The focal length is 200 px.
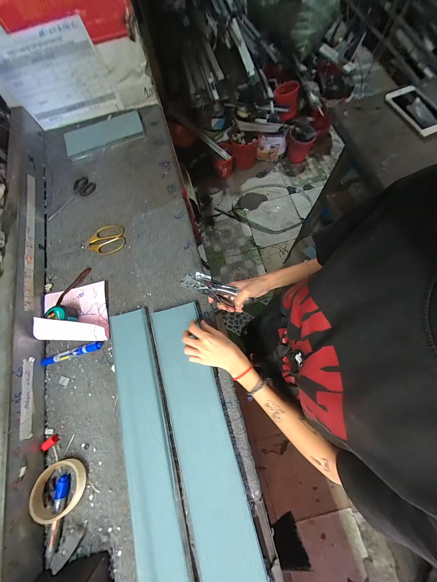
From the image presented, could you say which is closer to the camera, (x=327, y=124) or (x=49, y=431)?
(x=49, y=431)

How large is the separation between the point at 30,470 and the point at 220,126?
6.705 ft

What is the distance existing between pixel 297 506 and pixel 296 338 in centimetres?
131.0

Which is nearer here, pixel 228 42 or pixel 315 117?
pixel 228 42

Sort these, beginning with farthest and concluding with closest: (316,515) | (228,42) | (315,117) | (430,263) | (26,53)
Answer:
1. (315,117)
2. (228,42)
3. (316,515)
4. (26,53)
5. (430,263)

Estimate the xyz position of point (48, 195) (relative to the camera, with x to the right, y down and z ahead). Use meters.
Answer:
(-0.533, -0.298, 0.622)

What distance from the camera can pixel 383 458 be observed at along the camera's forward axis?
173mm

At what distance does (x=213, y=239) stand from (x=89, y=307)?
1.178m

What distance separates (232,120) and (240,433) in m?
1.983

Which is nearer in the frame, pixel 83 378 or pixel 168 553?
pixel 168 553

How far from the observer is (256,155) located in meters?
1.596

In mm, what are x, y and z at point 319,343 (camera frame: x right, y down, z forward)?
(124, 65, 243)

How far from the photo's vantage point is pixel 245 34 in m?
1.207

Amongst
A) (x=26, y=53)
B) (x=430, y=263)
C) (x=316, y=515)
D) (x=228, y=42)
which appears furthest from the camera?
(x=228, y=42)

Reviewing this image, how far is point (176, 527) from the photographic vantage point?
358 mm

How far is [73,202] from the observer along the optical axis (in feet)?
1.996

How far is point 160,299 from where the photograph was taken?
502 millimetres

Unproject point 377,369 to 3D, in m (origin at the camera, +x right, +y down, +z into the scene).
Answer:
(0.148, 0.073, 0.185)

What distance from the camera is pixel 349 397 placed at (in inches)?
8.00

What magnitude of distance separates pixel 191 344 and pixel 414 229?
358 mm

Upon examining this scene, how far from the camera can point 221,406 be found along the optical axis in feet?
1.358

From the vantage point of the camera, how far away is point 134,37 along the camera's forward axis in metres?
0.568

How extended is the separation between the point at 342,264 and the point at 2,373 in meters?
0.629
